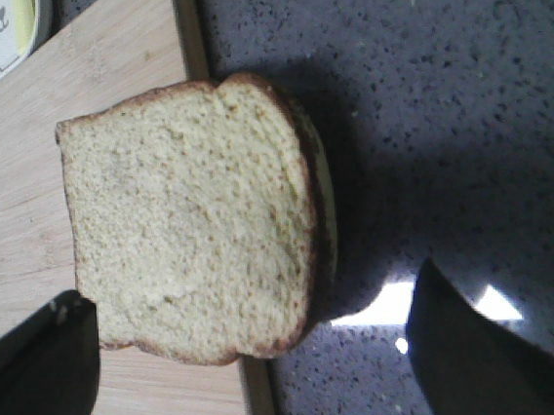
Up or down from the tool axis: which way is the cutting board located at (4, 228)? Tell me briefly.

Move the gripper down.

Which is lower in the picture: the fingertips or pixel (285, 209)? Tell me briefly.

In the picture, the fingertips appear lower than pixel (285, 209).

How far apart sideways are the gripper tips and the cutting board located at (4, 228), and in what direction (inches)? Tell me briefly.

Something like 6.5 inches left.

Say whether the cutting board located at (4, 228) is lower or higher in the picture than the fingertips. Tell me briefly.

The cutting board located at (4, 228) is higher in the picture.

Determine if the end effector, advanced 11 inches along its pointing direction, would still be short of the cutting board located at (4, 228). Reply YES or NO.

NO

